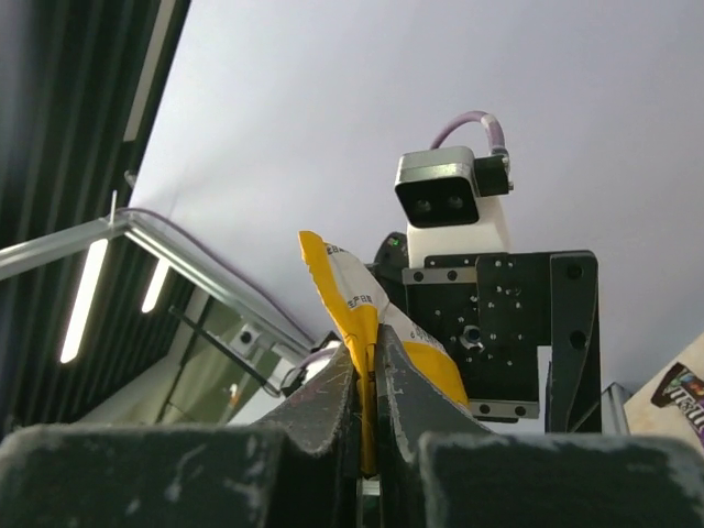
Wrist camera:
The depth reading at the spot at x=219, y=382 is 4.19 metres.
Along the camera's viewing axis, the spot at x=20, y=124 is 2.33 metres out.
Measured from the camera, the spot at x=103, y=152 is 2.78 metres away.
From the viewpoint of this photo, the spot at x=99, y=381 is 4.15 metres away.
